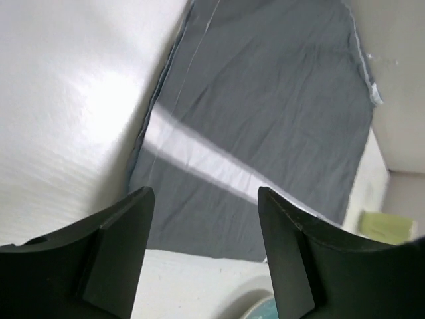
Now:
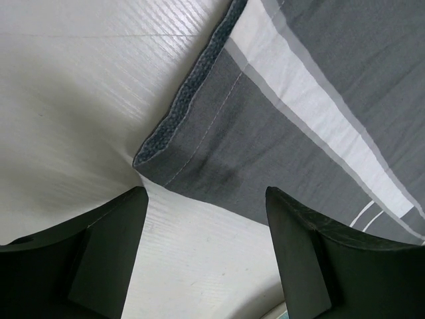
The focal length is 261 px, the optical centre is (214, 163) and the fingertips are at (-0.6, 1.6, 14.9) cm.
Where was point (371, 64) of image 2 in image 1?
[243, 129]
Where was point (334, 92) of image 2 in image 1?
[223, 151]
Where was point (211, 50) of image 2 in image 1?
[135, 149]
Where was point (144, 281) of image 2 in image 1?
out of view
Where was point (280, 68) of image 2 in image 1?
[181, 147]
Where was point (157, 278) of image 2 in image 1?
out of view
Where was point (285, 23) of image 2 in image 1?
[177, 122]
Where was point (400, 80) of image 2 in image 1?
[266, 134]
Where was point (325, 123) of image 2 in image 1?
[224, 173]
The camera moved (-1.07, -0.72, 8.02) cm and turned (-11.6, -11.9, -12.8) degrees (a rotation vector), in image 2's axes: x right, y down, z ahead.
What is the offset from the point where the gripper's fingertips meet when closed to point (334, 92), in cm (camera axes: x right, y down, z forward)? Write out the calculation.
Match in image 1: (223, 151)
Lens distortion: small
Without the rotation = (223, 151) rotated by (11.6, 11.9, 12.8) degrees = (288, 105)
Shift in x = 288 - 334 = -46 px
Pixels from centre = 288 - 214 = 74 px
Depth = (focal length * move right - pixels from centre * move ahead) / shift = (261 * (-1.07) - 74 * 8.02) / (-46) = (-279.27 - 593.48) / (-46) = -872.75 / (-46) = 19.0 cm
Right of the camera = (x - centre x) * depth / focal length = (334 - 214) * 19.0 / 261 = 8.7 cm
Down from the camera = (y - centre y) * depth / focal length = (92 - 163) * 19.0 / 261 = -5.2 cm
From the fingertips = (right, down, depth) - fingertips = (8.7, -5.2, 19.0) - (-0.6, 1.6, 14.9) = (9.3, -6.8, 4.1) cm
If I closed now, would that point be between the fingertips? no
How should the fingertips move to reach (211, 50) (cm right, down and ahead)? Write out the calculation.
Match in image 1: (135, 149)
Lens distortion: small
Without the rotation = (135, 149) rotated by (11.6, 11.9, 12.8) degrees = (200, 85)
Shift in y = 85 - 50 = 35 px
Pixels from centre = 85 - 163 = -78 px
Depth = (focal length * move down - pixels from centre * move ahead) / shift = (261 * (-0.72) - (-78) * 8.02) / 35 = (-187.92 - (-625.56)) / 35 = 437.64 / 35 = 12.5 cm
Right of the camera = (x - centre x) * depth / focal length = (211 - 214) * 12.5 / 261 = -0.1 cm
Down from the camera = (y - centre y) * depth / focal length = (50 - 163) * 12.5 / 261 = -5.4 cm
From the fingertips = (right, down, depth) - fingertips = (-0.1, -5.4, 12.5) - (-0.6, 1.6, 14.9) = (0.5, -7.0, -2.4) cm
If I closed now, would that point be between the fingertips? no
